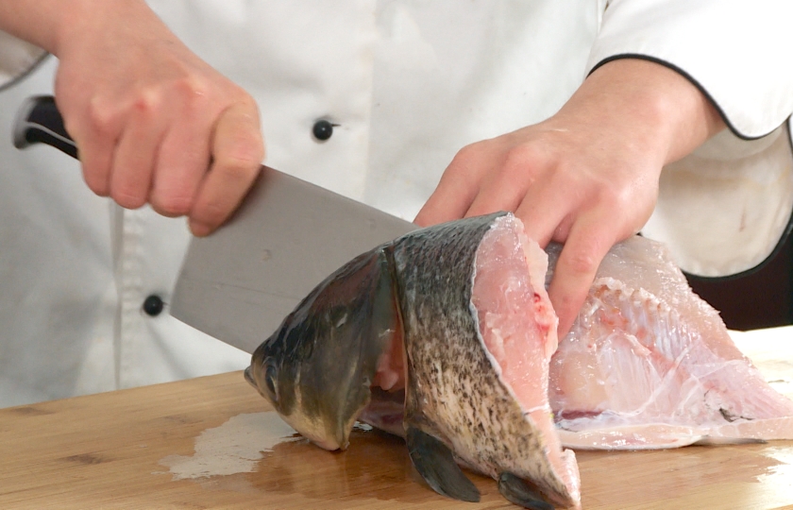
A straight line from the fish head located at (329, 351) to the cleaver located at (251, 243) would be 0.146 m long.
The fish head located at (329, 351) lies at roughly 0.790 m from the camera.
